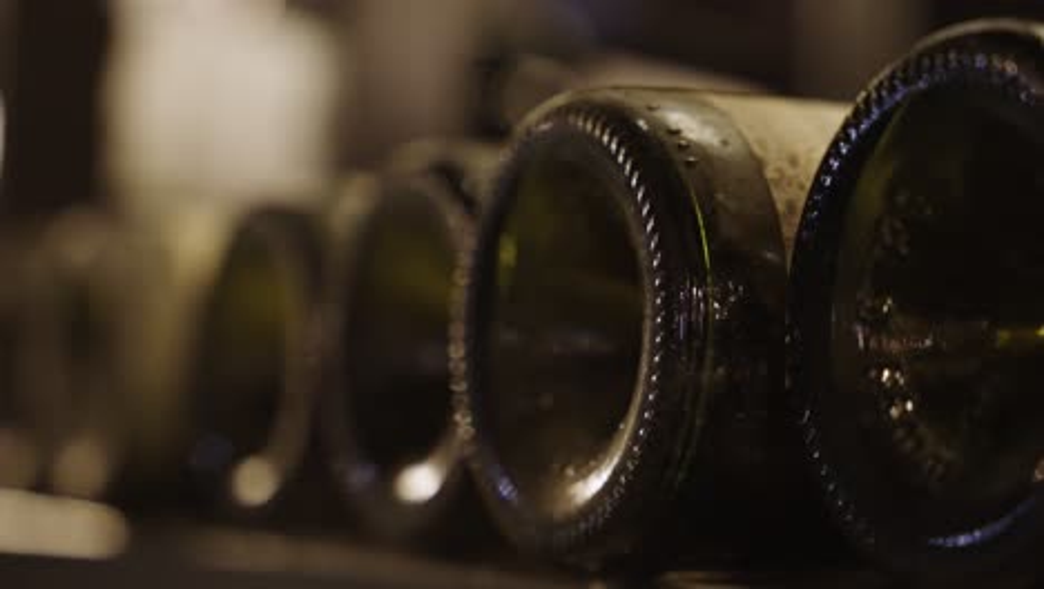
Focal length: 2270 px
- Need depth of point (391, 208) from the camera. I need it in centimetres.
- 49.3 cm
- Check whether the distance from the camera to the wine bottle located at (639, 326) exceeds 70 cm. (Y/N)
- N
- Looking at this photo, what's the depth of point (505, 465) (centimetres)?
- 40.4 cm
